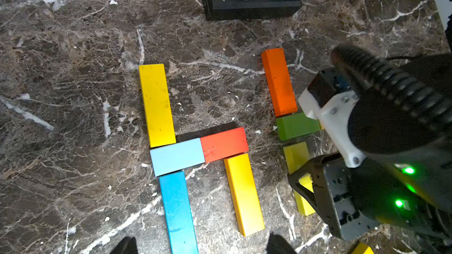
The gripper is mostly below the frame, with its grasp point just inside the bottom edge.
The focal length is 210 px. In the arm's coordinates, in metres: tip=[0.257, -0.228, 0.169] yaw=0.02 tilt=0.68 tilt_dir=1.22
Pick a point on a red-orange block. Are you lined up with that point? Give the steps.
Red-orange block: pixel (224, 143)
Spot straight below the gripper: (163, 197)
Gap right in the picture ≈ 0.073 m
Gap up in the picture ≈ 0.058 m
Picture right, in the arm's axes = (cos(yaw), sin(yaw)) = (cos(0.02), sin(0.02)) = (1.000, 0.020)
Picture up, in the arm's axes = (-sin(yaw), cos(yaw)) = (-0.020, 1.000)
Move = gap right × picture right + gap up × picture up = 0.073 × (1.000, 0.020) + 0.058 × (-0.020, 1.000) = (0.072, 0.059) m
Target = tip + move = (0.257, -0.228) + (0.072, 0.059) = (0.329, -0.169) m
Distance to move = √(0.072² + 0.059²) = 0.093 m
Lined up (within 0.02 m)? 0.093 ≥ 0.02, so no
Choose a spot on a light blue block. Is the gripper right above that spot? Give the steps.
Light blue block: pixel (177, 156)
Spot straight below the gripper: (163, 197)
Gap right in the picture ≈ 0.015 m
Gap up in the picture ≈ 0.043 m
Picture right, in the arm's axes = (cos(yaw), sin(yaw)) = (cos(0.02), sin(0.02)) = (1.000, 0.020)
Picture up, in the arm's axes = (-sin(yaw), cos(yaw)) = (-0.020, 1.000)
Move = gap right × picture right + gap up × picture up = 0.015 × (1.000, 0.020) + 0.043 × (-0.020, 1.000) = (0.014, 0.043) m
Target = tip + move = (0.257, -0.228) + (0.014, 0.043) = (0.271, -0.185) m
Distance to move = √(0.014² + 0.043²) = 0.045 m
Lined up (within 0.02 m)? 0.045 ≥ 0.02, so no
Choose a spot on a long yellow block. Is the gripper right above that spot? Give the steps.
Long yellow block: pixel (157, 106)
Spot straight below the gripper: (163, 197)
Gap right in the picture ≈ -0.009 m
Gap up in the picture ≈ 0.097 m
Picture right, in the arm's axes = (cos(yaw), sin(yaw)) = (cos(0.02), sin(0.02)) = (1.000, 0.020)
Picture up, in the arm's axes = (-sin(yaw), cos(yaw)) = (-0.020, 1.000)
Move = gap right × picture right + gap up × picture up = -0.009 × (1.000, 0.020) + 0.097 × (-0.020, 1.000) = (-0.011, 0.097) m
Target = tip + move = (0.257, -0.228) + (-0.011, 0.097) = (0.246, -0.131) m
Distance to move = √((-0.011)² + 0.097²) = 0.098 m
Lined up (within 0.02 m)? 0.098 ≥ 0.02, so no
